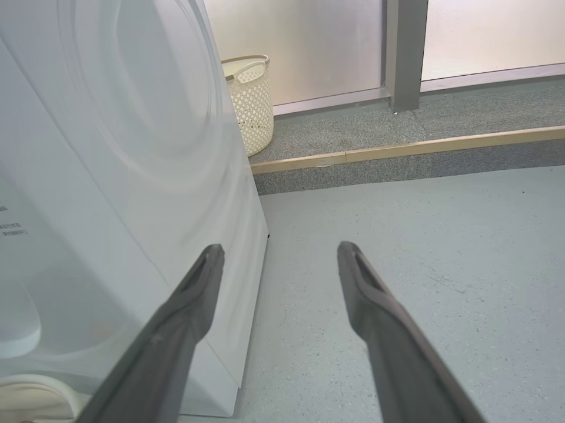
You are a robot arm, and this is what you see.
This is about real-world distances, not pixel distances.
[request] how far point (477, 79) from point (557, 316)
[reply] The real-world distance between point (477, 79) and point (557, 316) is approximately 0.851 meters.
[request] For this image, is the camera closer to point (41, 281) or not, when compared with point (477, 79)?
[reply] yep
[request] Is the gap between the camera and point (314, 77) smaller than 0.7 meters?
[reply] nope
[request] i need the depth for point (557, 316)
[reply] From the lens, point (557, 316) is about 0.522 meters away.
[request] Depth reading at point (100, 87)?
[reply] In camera coordinates, point (100, 87) has a depth of 0.246 meters.
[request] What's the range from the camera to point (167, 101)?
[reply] The distance between the lens and point (167, 101) is 0.350 meters.
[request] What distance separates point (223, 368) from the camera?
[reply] The distance from the camera to point (223, 368) is 0.451 meters.
